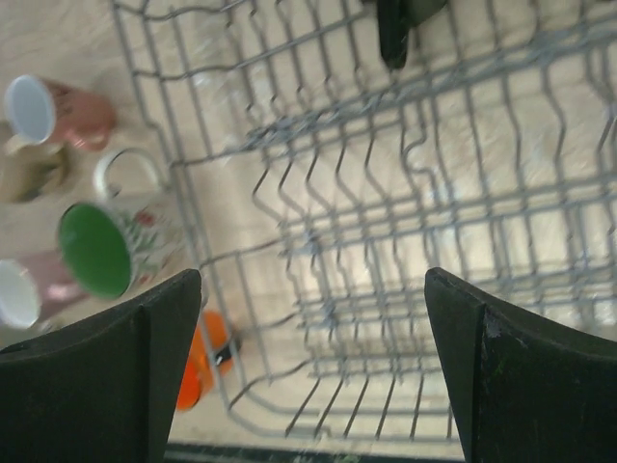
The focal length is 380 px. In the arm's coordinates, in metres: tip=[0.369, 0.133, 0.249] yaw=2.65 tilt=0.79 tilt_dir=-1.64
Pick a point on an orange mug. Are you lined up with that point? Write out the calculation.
Orange mug: at (48, 111)
Spot straight below the gripper: (409, 210)
Gap right in the image ≈ -0.355 m
Gap up in the image ≈ 0.100 m
Image right, in the arm's axes = (cos(yaw), sin(yaw)) = (cos(2.65), sin(2.65)) = (-0.882, 0.472)
Image up, in the arm's axes = (-sin(yaw), cos(yaw)) = (-0.472, -0.882)
Move = gap right × image right + gap up × image up = -0.355 × (-0.882, 0.472) + 0.100 × (-0.472, -0.882) = (0.266, -0.256) m
Goal = tip + move = (0.369, 0.133) + (0.266, -0.256) = (0.635, -0.123) m
Distance to move = √(0.266² + (-0.256)²) = 0.369 m
Lined up (within 0.02 m)? 0.369 ≥ 0.02, so no
